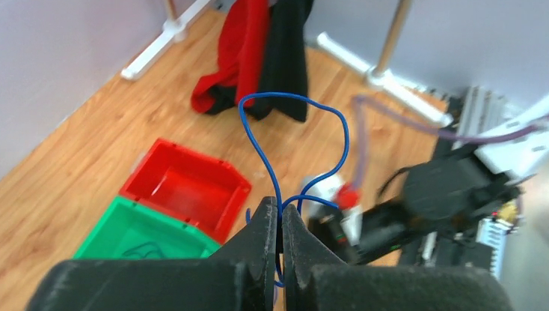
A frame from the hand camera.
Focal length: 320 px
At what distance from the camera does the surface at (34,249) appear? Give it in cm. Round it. approx. 54 cm
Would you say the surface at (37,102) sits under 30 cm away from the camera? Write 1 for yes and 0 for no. 0
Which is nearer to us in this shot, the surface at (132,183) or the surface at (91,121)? the surface at (132,183)
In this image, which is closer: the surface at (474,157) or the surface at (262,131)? the surface at (474,157)
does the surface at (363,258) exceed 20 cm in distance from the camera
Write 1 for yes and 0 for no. 1
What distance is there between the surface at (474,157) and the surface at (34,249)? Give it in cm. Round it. approx. 66 cm
